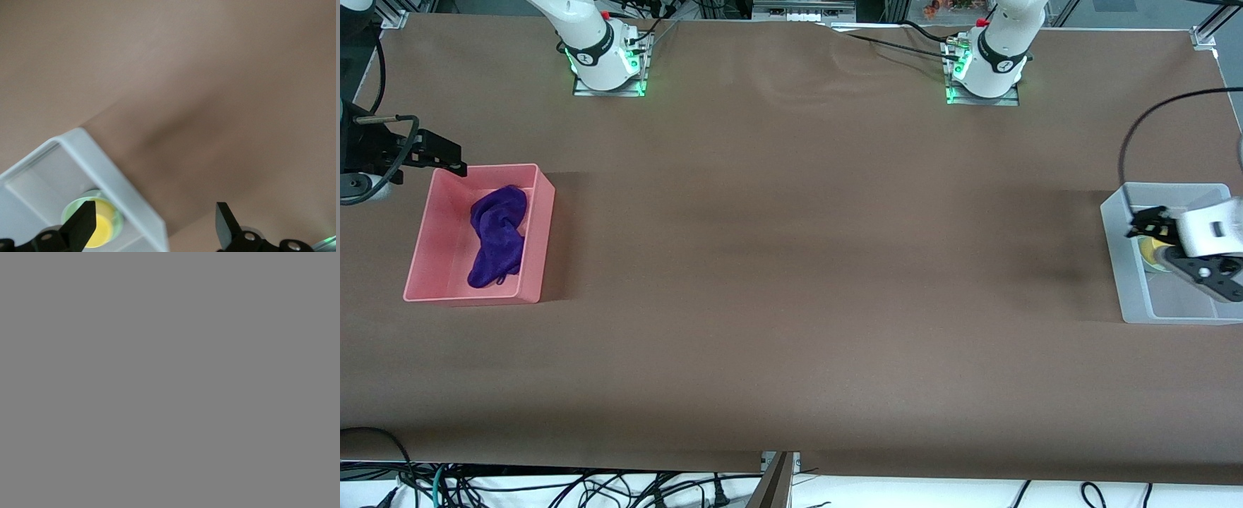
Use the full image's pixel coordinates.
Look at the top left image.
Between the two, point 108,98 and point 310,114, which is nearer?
point 108,98

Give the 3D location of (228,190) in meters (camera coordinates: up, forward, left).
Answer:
(-0.145, 0.475, -0.137)

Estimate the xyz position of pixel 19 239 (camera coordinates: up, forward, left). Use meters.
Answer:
(-0.265, 0.481, 0.358)

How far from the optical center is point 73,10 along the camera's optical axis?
0.349 meters

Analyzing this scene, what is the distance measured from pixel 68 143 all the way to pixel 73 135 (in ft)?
0.125

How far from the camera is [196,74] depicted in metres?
0.392

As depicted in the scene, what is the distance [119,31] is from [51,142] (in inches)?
9.31

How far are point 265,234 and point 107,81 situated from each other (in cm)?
53.5

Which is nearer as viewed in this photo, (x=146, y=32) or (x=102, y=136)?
(x=146, y=32)

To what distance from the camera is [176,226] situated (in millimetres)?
500

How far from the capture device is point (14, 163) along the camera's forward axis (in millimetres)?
429

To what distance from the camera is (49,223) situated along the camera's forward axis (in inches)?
18.84

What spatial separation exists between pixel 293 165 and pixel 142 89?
14.90 inches

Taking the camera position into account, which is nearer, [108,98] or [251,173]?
[108,98]

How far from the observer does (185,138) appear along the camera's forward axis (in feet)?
1.414

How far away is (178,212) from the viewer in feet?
1.602

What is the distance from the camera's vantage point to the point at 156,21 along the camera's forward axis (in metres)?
0.360
